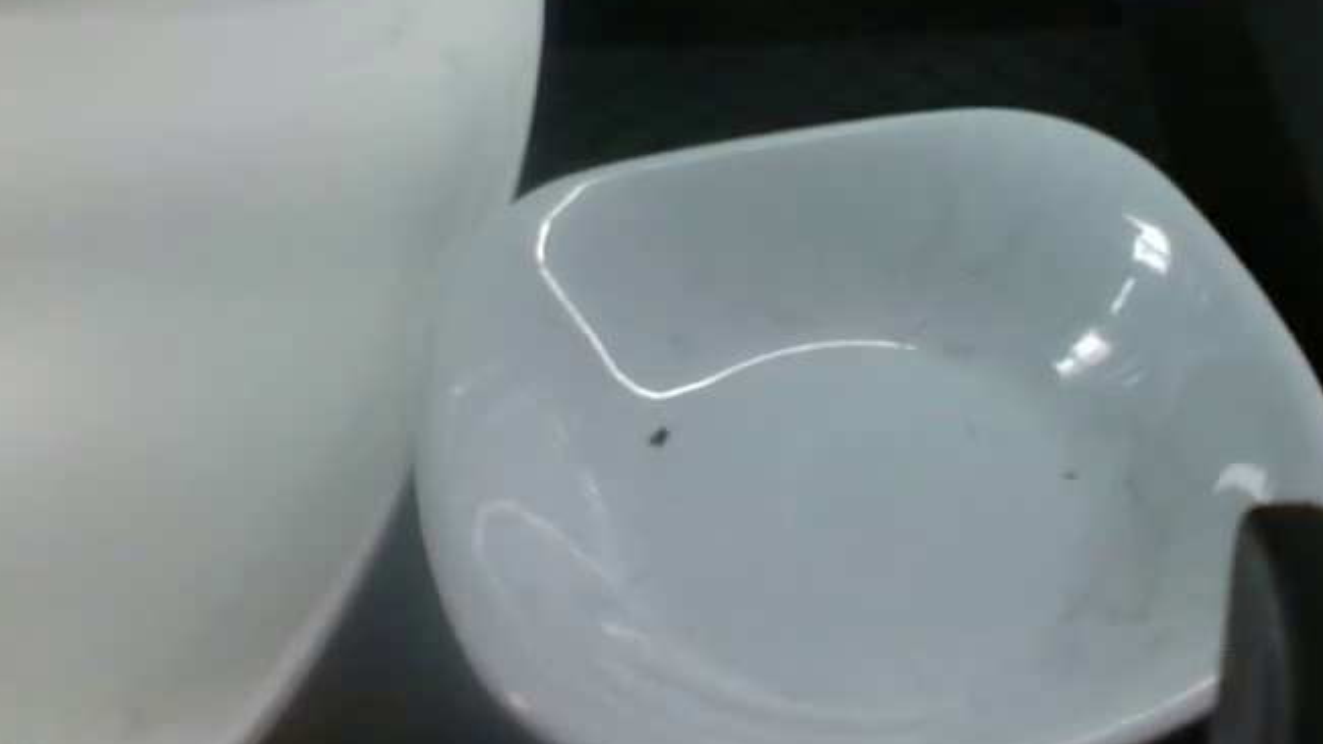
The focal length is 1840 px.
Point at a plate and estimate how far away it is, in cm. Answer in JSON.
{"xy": [876, 399], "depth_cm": 31.1}
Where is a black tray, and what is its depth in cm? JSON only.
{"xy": [759, 13], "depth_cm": 40.3}
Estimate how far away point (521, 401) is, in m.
0.29
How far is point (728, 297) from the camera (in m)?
0.32
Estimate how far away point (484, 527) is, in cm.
26.9
